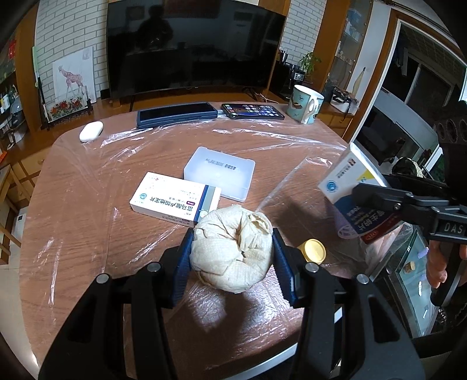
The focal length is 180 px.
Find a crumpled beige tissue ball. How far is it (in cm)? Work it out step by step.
Position in the image: (230, 248)
Edge pixels: (192, 242), (273, 255)
Size in pixels = √((273 − 192)² + (255 − 242)²) = 82 px
Actual size ≈ 4.7 cm
Distance from the camera = focal length × actual size / size in pixels = 180 × 4.7 / 82 = 10.3 cm
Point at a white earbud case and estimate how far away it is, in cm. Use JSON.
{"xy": [91, 131], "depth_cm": 24.4}
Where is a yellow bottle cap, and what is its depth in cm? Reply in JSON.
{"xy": [312, 250], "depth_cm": 13.9}
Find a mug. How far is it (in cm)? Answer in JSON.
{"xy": [305, 104], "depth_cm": 36.9}
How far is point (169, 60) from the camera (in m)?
0.86
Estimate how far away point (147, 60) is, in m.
0.80
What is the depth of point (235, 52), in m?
0.99
